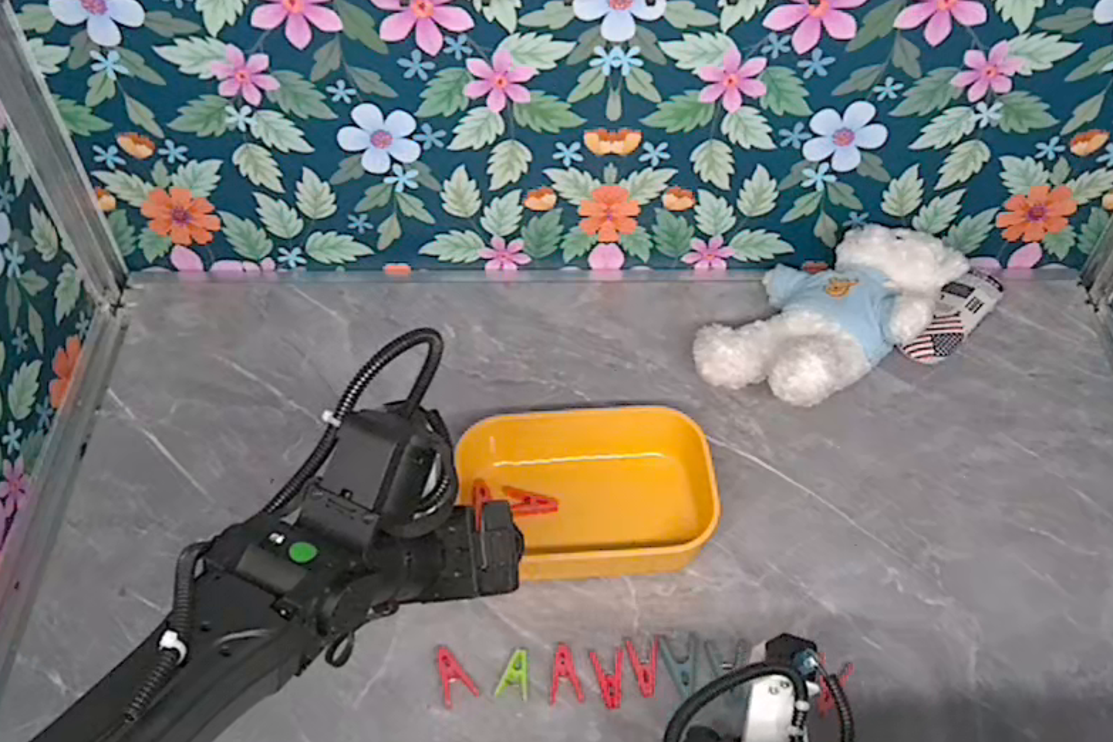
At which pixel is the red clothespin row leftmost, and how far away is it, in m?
(451, 668), 0.919 m
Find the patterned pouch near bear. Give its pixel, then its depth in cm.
(963, 302), 115.9 cm
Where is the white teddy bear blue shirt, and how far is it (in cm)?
(827, 324), 108.0 cm
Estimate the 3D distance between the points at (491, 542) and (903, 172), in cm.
68.8
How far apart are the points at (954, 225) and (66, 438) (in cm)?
103.3
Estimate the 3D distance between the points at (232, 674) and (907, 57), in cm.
87.5
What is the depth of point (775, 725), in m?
0.74
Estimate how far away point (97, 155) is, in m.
1.13
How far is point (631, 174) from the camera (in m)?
1.16
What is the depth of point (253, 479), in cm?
105.9
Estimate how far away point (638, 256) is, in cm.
124.8
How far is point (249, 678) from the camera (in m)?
0.54
